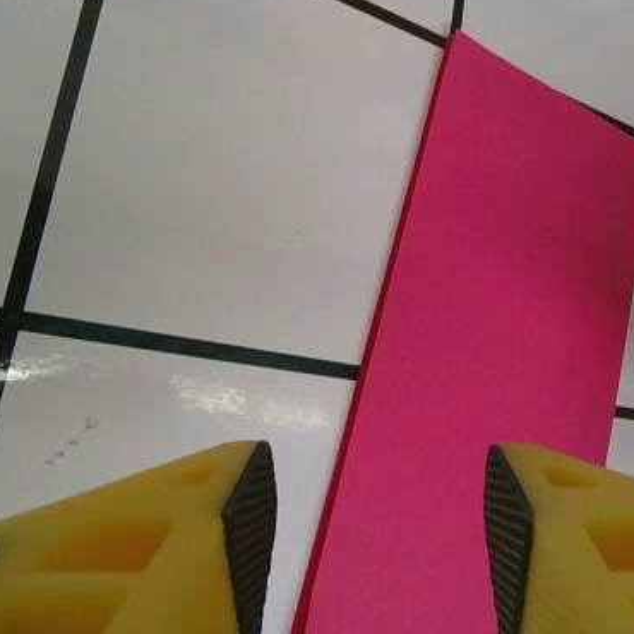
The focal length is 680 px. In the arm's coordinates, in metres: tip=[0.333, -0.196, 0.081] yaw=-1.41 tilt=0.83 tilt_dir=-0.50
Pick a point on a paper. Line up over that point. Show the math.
Paper: pixel (511, 326)
Where the gripper would land: (201, 420)
Gap right in the picture ≈ 0.095 m
Gap up in the picture ≈ 0.021 m
Picture right, in the arm's axes = (cos(yaw), sin(yaw)) = (cos(-1.41), sin(-1.41)) = (0.160, -0.987)
Picture up, in the arm's axes = (-sin(yaw), cos(yaw)) = (0.987, 0.160)
Move = gap right × picture right + gap up × picture up = 0.095 × (0.160, -0.987) + 0.021 × (0.987, 0.160) = (0.036, -0.090) m
Goal = tip + move = (0.333, -0.196) + (0.036, -0.090) = (0.369, -0.286) m
Length of the move = √(0.036² + (-0.090)²) = 0.097 m
Lined up already (within 0.02 m)? 0.097 ≥ 0.02, so no
